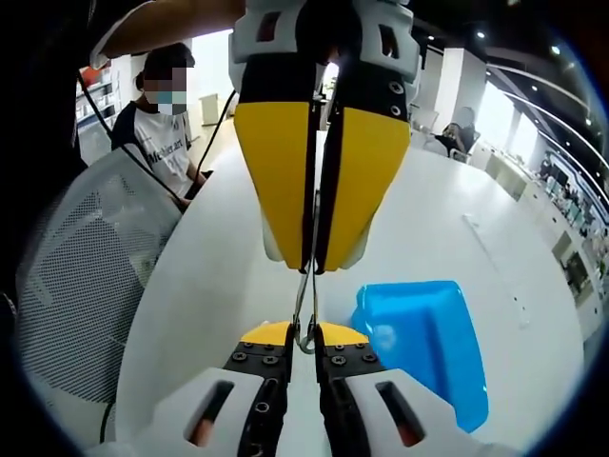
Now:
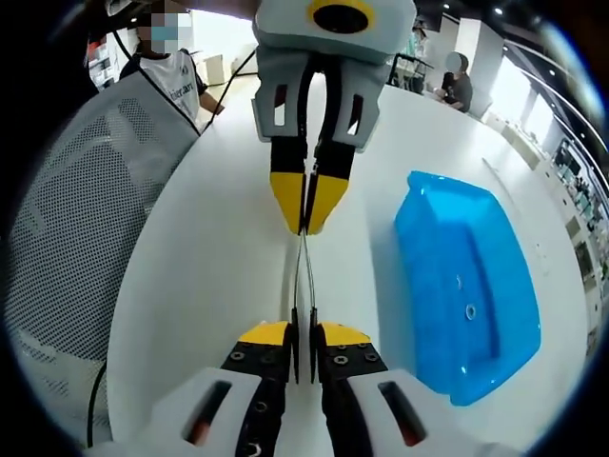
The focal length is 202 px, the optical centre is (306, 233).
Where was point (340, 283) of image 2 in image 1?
[296, 377]
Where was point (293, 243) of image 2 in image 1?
hidden
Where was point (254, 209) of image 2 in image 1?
[228, 310]
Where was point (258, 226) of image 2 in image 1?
[231, 326]
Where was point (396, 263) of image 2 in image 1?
hidden
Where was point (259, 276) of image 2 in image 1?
hidden
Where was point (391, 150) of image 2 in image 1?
hidden
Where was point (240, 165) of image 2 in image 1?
[217, 259]
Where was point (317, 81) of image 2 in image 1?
hidden
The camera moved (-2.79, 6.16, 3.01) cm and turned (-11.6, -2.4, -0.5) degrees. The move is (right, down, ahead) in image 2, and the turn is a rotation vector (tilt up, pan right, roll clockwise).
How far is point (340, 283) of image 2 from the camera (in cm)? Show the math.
Same point in image 1: (296, 377)
Lens distortion: too large to triangulate
Estimated depth ≈ 14.2 cm
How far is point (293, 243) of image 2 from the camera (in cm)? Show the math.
Same point in image 1: hidden, so can't triangulate
Estimated depth ≈ 15.9 cm
